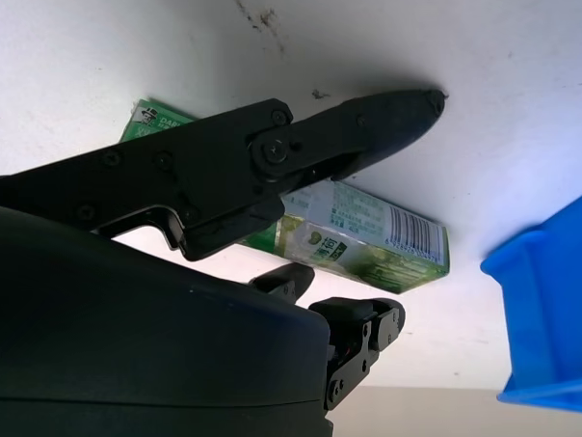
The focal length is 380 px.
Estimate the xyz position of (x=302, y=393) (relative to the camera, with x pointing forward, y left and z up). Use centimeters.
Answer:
(8.2, -0.2, -3.8)

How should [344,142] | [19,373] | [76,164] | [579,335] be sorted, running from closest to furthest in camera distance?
[19,373] < [76,164] < [344,142] < [579,335]

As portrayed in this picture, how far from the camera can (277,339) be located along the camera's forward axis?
76mm

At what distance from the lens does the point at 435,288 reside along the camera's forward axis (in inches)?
9.88

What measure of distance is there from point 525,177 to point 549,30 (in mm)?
65

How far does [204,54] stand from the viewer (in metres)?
0.122

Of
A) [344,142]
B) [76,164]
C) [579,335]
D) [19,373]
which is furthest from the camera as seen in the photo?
[579,335]

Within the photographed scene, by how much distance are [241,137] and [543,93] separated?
0.324 feet

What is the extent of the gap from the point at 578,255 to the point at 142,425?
16.2 centimetres

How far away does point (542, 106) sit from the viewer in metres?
0.120

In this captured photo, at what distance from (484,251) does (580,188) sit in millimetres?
61

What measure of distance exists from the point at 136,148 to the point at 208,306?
34mm

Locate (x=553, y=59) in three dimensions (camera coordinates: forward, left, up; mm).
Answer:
(106, -76, 46)

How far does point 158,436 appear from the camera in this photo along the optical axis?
0.192 ft

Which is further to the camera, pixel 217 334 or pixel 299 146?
pixel 299 146

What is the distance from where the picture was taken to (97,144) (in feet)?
0.548

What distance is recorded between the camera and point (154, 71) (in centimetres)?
13.0

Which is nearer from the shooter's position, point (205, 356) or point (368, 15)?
point (205, 356)

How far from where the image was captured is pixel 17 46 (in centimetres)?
12.9

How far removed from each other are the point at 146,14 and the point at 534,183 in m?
0.154

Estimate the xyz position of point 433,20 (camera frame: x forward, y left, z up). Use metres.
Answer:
(0.103, -0.039, 0.055)

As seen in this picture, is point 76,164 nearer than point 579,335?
Yes

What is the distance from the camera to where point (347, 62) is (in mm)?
118
